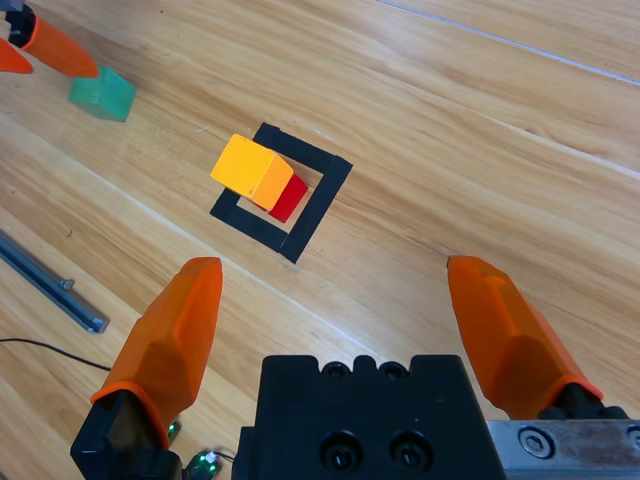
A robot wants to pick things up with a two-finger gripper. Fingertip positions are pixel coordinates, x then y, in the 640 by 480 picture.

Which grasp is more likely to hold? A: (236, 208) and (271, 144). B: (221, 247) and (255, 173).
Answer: A

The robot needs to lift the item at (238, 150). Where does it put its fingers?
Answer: [[239, 212], [286, 150]]

